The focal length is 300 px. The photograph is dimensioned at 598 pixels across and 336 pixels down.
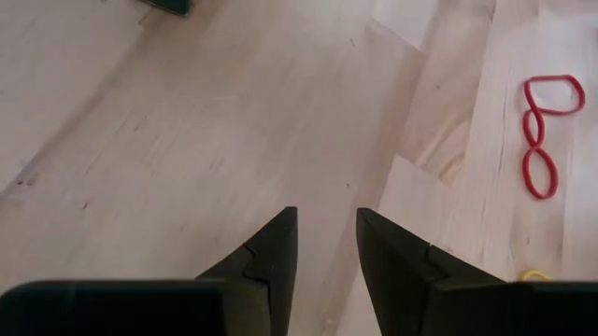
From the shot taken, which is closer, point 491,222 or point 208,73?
point 208,73

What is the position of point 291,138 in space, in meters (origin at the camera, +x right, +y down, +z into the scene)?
(-0.005, -0.016, 0.147)

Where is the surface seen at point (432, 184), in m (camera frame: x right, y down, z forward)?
(0.074, 0.008, 0.171)

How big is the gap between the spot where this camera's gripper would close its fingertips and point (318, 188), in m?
0.038

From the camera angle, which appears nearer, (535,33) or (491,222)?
(491,222)

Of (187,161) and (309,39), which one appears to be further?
(309,39)

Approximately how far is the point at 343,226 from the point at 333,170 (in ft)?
0.091

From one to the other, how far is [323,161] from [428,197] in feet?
0.212

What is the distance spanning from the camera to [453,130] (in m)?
0.188

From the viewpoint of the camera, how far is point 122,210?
0.115m

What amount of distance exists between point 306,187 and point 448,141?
99 millimetres

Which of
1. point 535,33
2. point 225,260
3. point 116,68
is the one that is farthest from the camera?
point 535,33

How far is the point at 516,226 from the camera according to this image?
0.607 feet

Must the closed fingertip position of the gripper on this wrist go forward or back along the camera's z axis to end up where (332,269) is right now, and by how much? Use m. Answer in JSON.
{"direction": "forward", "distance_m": 0.028}

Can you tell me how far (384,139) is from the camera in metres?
0.167

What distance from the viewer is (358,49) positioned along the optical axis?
17.8cm

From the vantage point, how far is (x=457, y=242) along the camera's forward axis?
0.545ft

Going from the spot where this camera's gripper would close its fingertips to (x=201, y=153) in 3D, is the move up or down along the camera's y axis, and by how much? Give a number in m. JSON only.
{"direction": "up", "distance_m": 0.027}

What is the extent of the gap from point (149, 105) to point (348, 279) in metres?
0.117

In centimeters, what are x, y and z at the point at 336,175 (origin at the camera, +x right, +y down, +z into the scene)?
(1.8, 0.3, 15.1)

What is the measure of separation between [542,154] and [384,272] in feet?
0.662

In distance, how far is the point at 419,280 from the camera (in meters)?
0.061

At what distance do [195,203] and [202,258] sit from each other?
22 mm

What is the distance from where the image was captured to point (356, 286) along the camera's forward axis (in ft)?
0.458

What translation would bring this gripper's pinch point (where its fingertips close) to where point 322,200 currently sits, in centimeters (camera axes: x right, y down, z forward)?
(0.0, -0.5, 3.5)

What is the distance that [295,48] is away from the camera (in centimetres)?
16.2

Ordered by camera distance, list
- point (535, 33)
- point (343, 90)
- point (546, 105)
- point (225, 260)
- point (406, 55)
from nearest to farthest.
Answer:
point (225, 260), point (343, 90), point (406, 55), point (546, 105), point (535, 33)
